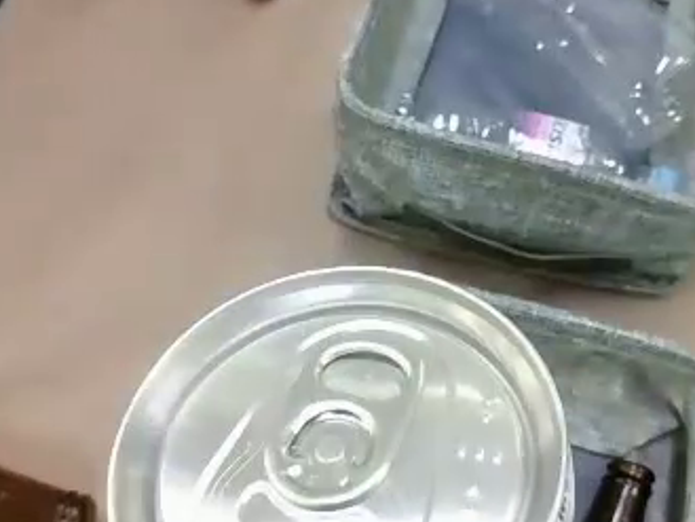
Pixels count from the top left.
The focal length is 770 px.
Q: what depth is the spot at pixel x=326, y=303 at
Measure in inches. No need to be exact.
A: About 4 inches
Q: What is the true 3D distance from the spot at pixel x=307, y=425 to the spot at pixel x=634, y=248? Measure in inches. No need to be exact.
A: About 13 inches
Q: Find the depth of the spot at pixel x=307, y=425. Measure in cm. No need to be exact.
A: About 10 centimetres
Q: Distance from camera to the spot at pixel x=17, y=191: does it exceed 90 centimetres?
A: No
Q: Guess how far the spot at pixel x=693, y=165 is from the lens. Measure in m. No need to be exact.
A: About 0.44 metres
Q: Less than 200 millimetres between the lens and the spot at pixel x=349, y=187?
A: No
